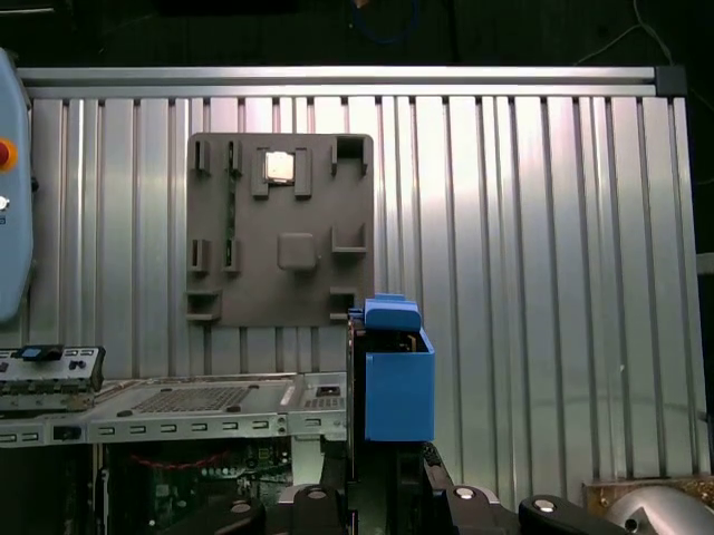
The spot at (x=627, y=129) sits 52.4 centimeters from the camera.
The distance from the camera to the spot at (x=173, y=204) is 49.1 centimeters.
The estimated depth of the spot at (x=628, y=341) from the camera is 50.7 centimeters.
The distance between the camera and the spot at (x=571, y=250) comes out to 51.1 centimeters.
From the lens, the spot at (x=620, y=157) is about 52.1 centimeters away.
From the lens, the spot at (x=591, y=479) is about 49.7 centimeters away.
distance from the spot at (x=628, y=341) to the spot at (x=571, y=250) is roughly 12.4 centimeters
